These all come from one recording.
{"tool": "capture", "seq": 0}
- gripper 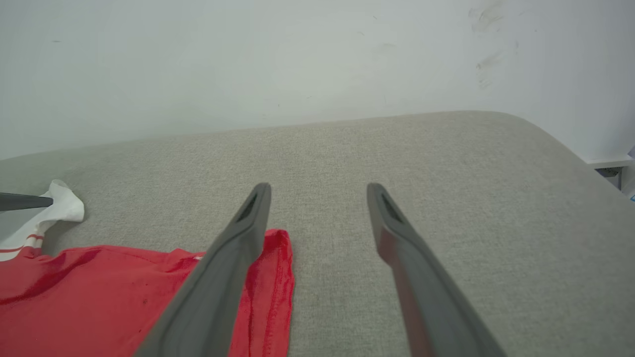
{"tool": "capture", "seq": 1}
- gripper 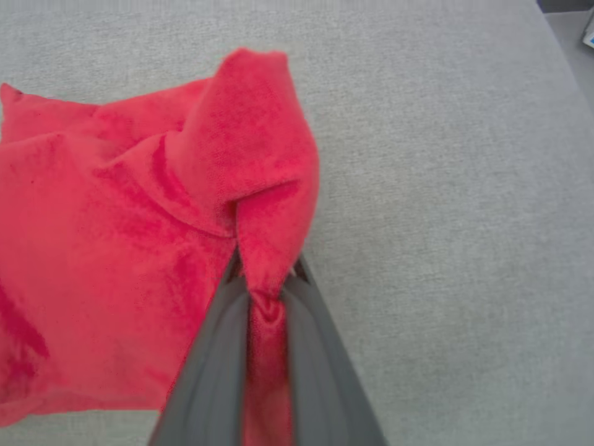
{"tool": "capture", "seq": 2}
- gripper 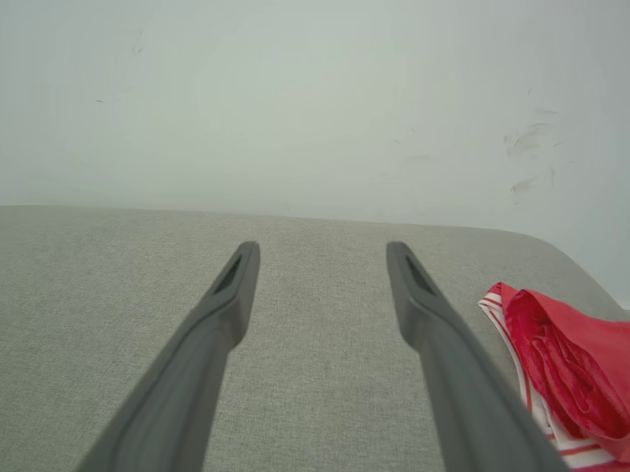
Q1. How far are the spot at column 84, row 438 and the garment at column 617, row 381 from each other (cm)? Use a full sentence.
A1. The distance separating the spot at column 84, row 438 and the garment at column 617, row 381 is roughly 37.5 cm.

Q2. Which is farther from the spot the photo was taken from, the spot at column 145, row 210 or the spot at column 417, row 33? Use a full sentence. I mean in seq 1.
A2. Of the pair the spot at column 145, row 210 and the spot at column 417, row 33, the one farther out is the spot at column 417, row 33.

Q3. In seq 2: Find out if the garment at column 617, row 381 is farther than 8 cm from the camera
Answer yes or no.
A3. Yes.

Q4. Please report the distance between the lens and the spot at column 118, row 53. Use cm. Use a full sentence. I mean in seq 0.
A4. Judging by eye, the spot at column 118, row 53 is 46.7 cm from the camera.

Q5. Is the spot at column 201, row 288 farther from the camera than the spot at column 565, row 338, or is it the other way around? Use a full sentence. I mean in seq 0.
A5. For the spot at column 201, row 288 versus the spot at column 565, row 338, the deeper object is the spot at column 565, row 338.

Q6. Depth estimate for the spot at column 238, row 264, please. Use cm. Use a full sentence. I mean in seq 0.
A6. In camera coordinates, the spot at column 238, row 264 has a depth of 7.1 cm.

